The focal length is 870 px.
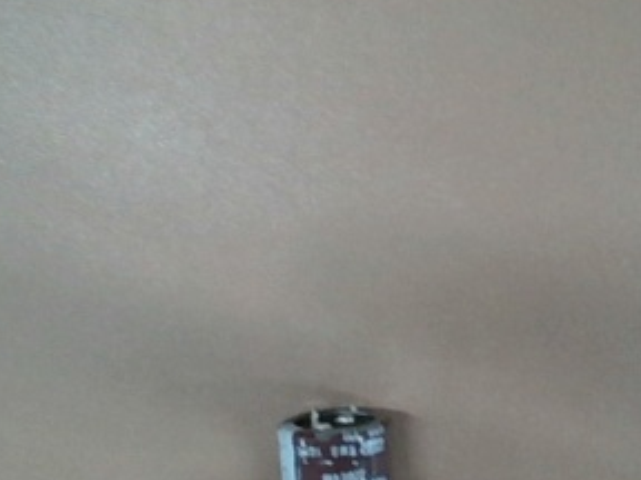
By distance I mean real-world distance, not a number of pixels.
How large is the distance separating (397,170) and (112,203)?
0.08 meters

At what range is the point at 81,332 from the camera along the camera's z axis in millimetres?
250

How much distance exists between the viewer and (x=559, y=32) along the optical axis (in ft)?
0.76

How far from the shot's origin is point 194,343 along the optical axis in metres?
0.25

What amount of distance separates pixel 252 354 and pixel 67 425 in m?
0.06

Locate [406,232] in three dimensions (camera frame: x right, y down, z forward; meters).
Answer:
(0.024, -0.002, 0.238)

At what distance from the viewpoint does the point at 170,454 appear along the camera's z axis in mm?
249

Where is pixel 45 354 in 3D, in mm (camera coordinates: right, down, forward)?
(-78, 33, 252)

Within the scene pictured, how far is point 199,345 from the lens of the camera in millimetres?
246

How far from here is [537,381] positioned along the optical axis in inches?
9.25

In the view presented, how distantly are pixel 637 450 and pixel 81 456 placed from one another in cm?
15.9

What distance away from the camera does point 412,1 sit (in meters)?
0.24

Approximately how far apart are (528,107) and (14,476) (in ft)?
0.59

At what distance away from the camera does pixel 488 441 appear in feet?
0.78

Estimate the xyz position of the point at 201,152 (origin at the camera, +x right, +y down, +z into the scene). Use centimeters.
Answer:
(-3.2, -2.4, 24.4)

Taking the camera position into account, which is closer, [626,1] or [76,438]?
[626,1]

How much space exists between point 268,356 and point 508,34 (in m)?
0.11

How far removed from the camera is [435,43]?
23.5 centimetres

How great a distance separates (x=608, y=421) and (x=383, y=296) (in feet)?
0.24
